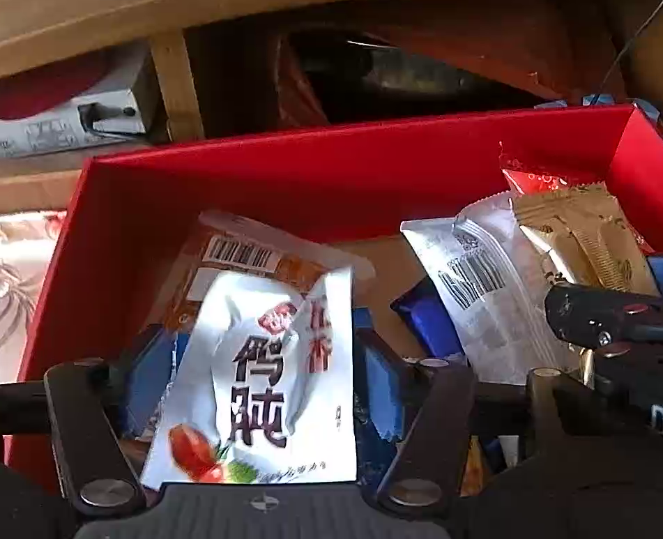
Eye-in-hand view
Q1. Tell me which of the point at <75, 390> and the point at <261, 264> sits nearer to the lens. Return JSON.
A1. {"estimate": "point at <75, 390>"}

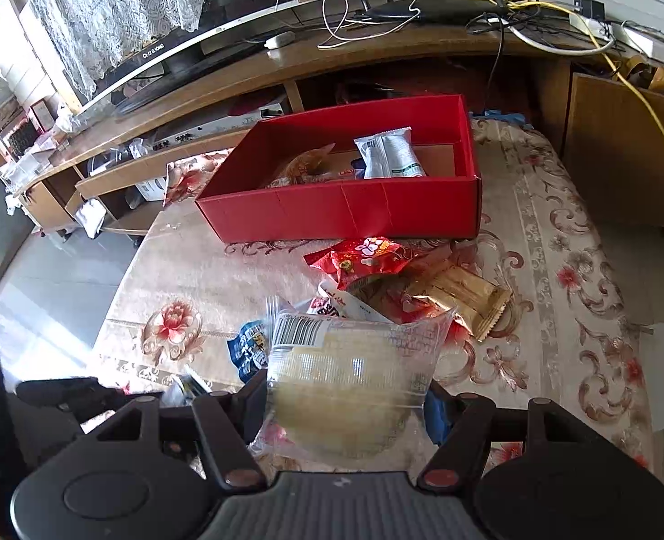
Q2. Tell me which of the point at <460, 445> and the point at <282, 213> sits nearer to the lens. Return JSON.
A2. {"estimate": "point at <460, 445>"}

